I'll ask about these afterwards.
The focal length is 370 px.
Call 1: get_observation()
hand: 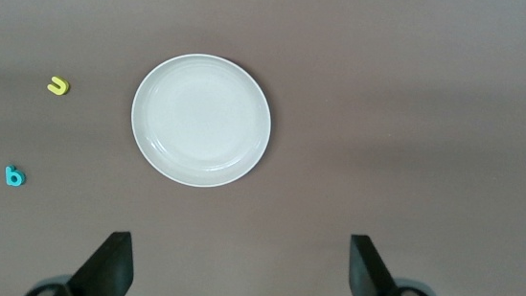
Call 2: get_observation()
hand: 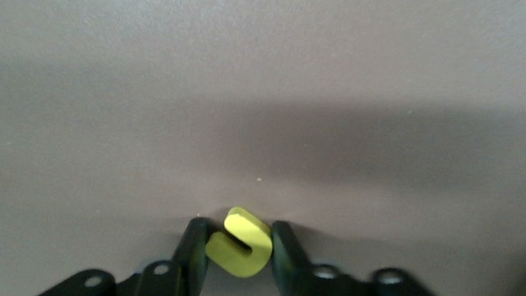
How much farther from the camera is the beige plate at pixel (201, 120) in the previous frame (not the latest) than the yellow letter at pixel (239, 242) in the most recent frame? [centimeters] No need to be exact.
39 cm

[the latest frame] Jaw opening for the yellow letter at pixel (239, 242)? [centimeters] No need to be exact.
approximately 2 cm

